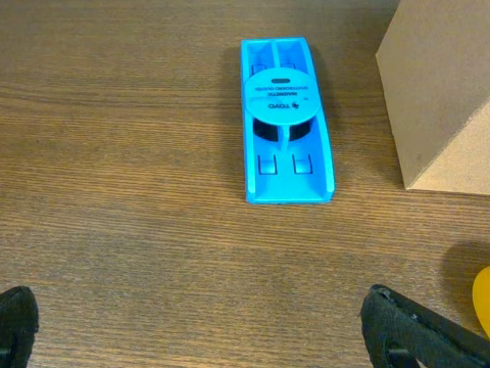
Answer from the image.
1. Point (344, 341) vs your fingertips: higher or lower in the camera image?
lower
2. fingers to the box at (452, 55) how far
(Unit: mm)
184 millimetres
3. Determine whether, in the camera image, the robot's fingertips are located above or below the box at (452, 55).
below
